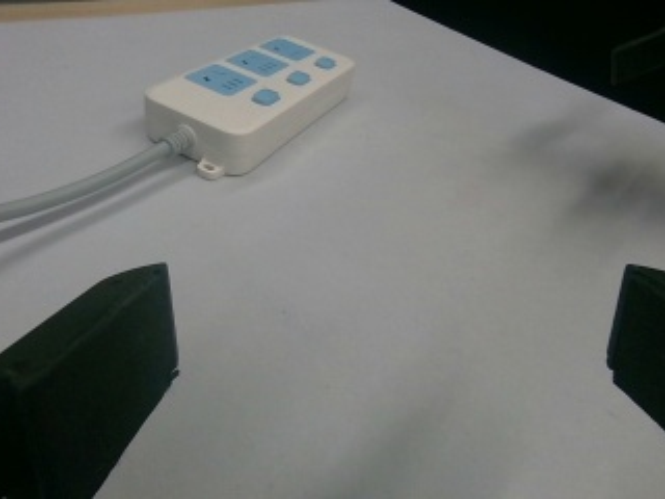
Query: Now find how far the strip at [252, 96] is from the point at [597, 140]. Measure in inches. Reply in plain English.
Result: Straight-line distance, the point at [597, 140] to the strip at [252, 96]: 12.9 in.
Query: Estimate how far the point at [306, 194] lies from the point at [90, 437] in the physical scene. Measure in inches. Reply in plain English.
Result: The Euclidean distance from the point at [90, 437] to the point at [306, 194] measures 8.3 in.
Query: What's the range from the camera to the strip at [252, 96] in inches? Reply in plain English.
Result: The camera's distance to the strip at [252, 96] comes out to 11.1 in.
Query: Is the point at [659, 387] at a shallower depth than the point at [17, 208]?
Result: Yes.
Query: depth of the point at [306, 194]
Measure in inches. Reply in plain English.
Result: Seen from the camera, the point at [306, 194] lies at a depth of 10.5 in.
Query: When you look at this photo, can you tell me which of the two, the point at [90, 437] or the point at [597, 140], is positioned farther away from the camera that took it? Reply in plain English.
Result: Given the point at [90, 437] and the point at [597, 140], the farther one from the lens is the point at [597, 140].
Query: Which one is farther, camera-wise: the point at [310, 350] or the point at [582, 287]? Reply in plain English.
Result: Given the point at [310, 350] and the point at [582, 287], the farther one from the lens is the point at [582, 287].
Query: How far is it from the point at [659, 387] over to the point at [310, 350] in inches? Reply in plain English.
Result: The straight-line distance between the point at [659, 387] and the point at [310, 350] is 5.2 in.
